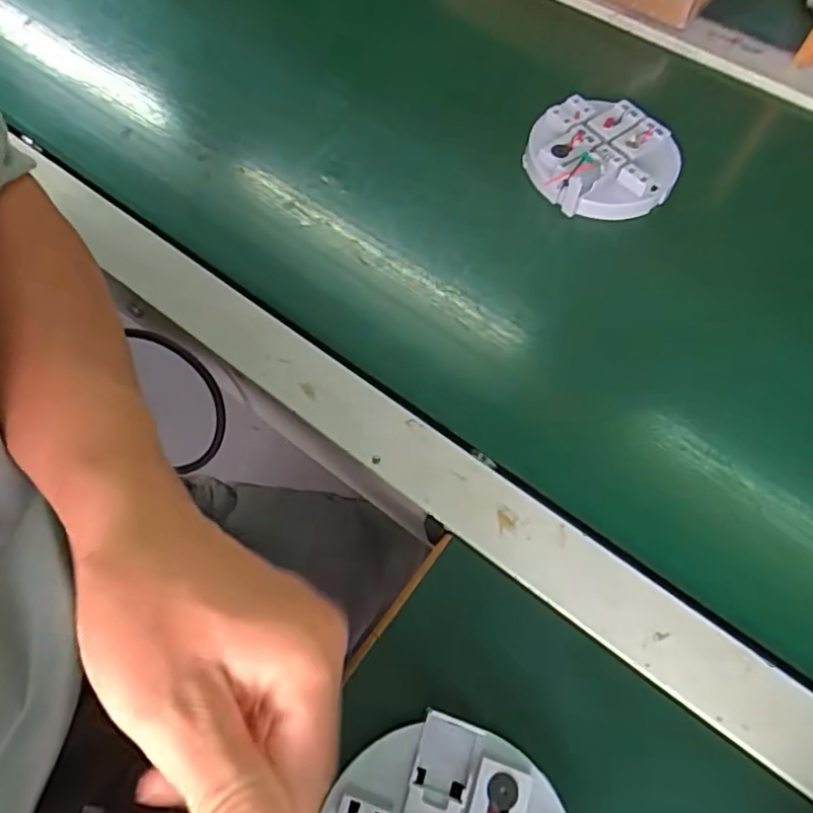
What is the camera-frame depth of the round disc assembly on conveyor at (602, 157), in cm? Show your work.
Edge pixels: (521, 160), (681, 159)
True span across the view ≈ 11.0 cm
Span in pixels = sqrt((681 - 521)^2 + (160 - 159)^2) = 160 px
Focal length ≈ 580 px
Depth = focal length * true span / span in pixels = 580 * 11.0 / 160 = 39.9 cm
